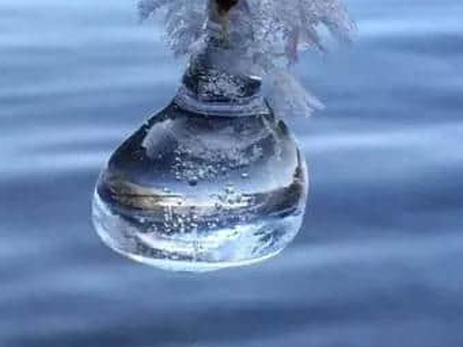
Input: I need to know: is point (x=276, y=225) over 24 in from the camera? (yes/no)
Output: no
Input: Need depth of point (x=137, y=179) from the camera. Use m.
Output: It's roughly 0.367 m from the lens.
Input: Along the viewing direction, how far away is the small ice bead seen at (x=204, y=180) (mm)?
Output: Depth: 363 mm.
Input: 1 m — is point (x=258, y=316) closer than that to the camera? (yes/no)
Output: yes
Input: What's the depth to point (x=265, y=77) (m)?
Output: Approximately 0.369 m.
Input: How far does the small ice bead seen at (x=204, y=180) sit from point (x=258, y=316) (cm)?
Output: I get 6.7 cm.
